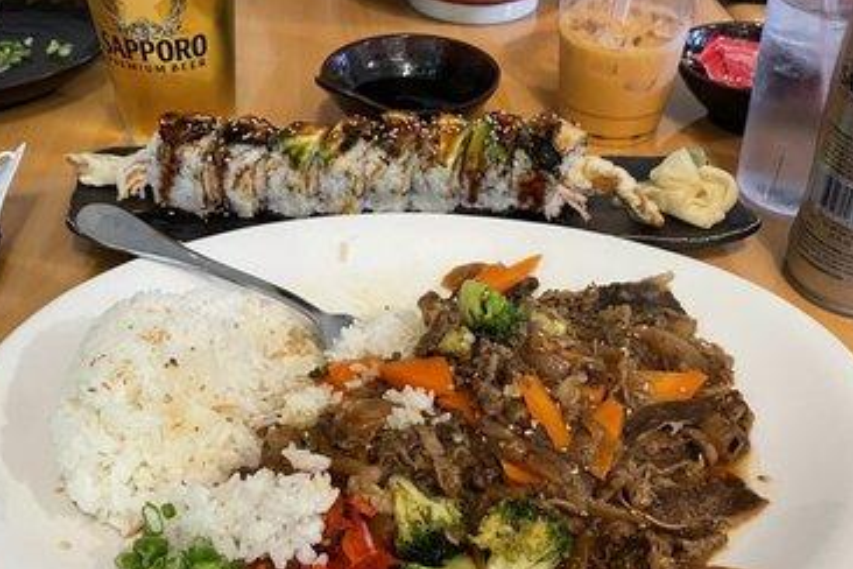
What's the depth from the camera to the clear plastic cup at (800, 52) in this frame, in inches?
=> Roughly 26 inches.
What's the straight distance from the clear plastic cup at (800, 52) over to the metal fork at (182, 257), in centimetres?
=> Roughly 32 centimetres.
